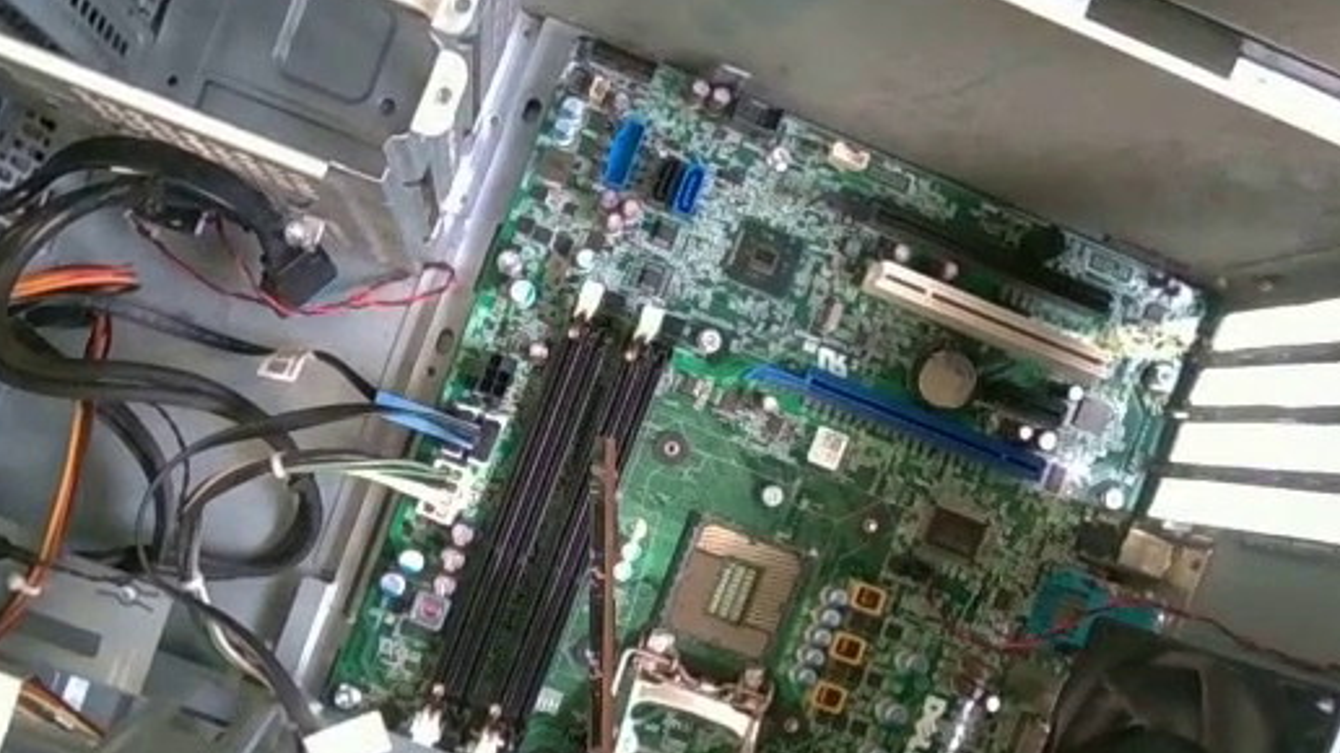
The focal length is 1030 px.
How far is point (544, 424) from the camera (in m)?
0.34
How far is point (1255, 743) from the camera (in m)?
0.24
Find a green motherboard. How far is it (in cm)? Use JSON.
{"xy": [905, 390], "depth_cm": 35.3}
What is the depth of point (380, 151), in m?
0.35
